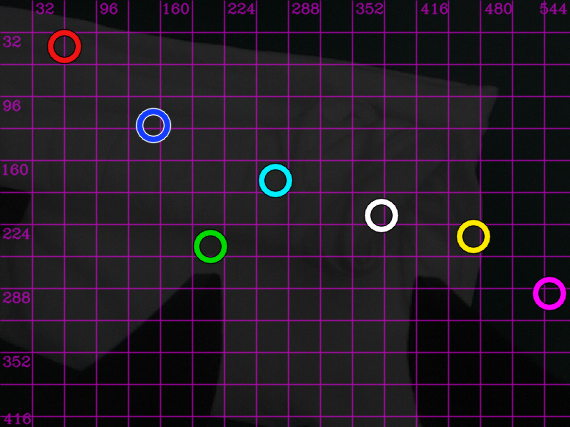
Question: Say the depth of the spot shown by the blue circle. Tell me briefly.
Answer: Depth: 22.5 cm.

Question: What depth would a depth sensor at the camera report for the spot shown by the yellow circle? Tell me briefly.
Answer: That's 21.5 cm.

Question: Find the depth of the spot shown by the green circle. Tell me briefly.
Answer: 23.9 cm, roughly.

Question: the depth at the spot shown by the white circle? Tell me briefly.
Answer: Maybe 17.2 cm.

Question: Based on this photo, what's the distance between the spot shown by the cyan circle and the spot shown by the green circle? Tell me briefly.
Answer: Around 5.4 cm.

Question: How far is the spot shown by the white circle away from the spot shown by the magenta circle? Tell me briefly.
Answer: Just about 9.3 cm.

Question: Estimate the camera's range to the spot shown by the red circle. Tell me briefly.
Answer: The camera is 26.0 cm from the spot shown by the red circle.

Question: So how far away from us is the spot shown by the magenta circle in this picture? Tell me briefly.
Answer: I'd estimate 22.0 cm.

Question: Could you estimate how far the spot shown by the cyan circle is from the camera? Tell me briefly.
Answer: Roughly 19.9 cm.

